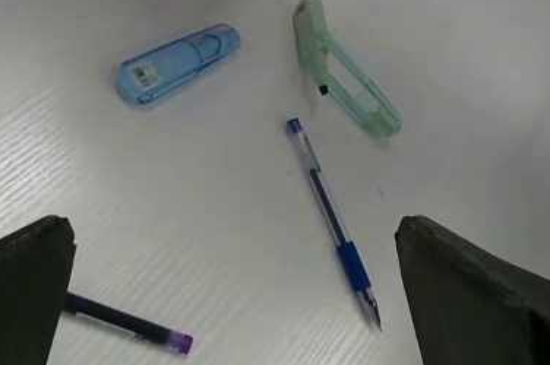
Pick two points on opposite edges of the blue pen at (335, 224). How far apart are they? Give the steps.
Real size ≈ 13.7 cm
Endpoints: (293, 120), (379, 329)
Size in pixels = sqrt((379 - 293)^2 + (329 - 120)^2) = 226 px
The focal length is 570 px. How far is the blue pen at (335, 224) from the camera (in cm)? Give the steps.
Depth = focal length * real size / size in pixels = 570 * 13.7 / 226 = 34.6 cm
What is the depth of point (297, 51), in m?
0.39
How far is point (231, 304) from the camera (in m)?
0.31
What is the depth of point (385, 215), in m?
0.37
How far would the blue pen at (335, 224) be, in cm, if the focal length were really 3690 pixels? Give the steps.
Depth = focal length * real size / size in pixels = 3690 * 13.7 / 226 = 223.7 cm
